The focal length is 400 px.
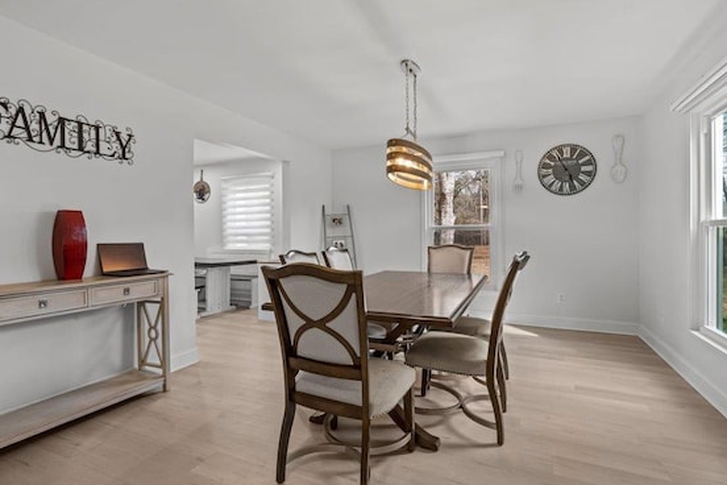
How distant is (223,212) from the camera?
6.60m

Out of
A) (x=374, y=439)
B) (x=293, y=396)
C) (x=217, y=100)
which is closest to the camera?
(x=293, y=396)

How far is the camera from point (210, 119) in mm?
3705

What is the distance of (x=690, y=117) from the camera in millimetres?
3032

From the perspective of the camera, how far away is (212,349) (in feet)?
12.8

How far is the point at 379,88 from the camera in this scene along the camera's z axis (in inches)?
134

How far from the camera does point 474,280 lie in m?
3.35

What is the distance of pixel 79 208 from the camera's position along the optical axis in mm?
2627

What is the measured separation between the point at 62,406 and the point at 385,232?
4054 millimetres

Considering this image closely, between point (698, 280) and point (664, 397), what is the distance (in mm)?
894

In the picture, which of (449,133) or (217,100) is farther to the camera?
(449,133)

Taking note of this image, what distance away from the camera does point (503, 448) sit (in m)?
2.16

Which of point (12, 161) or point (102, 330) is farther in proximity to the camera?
point (102, 330)

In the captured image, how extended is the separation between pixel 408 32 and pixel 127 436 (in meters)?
2.91

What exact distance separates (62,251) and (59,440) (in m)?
1.08

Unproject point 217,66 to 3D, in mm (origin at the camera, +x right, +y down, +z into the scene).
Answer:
(-1087, -1310, 2879)

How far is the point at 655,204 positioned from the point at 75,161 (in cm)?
490

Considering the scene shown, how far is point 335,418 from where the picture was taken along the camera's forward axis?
2.43 metres

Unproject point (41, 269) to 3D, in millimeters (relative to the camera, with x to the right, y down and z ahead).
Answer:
(-2009, 167, 2406)

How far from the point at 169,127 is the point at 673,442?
13.2 feet

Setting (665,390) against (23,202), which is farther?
(665,390)

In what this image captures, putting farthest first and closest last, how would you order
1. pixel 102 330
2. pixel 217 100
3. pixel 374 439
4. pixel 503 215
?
pixel 503 215 > pixel 217 100 > pixel 102 330 > pixel 374 439

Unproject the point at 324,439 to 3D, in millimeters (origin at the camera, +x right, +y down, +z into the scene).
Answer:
(-219, 1084, 2226)
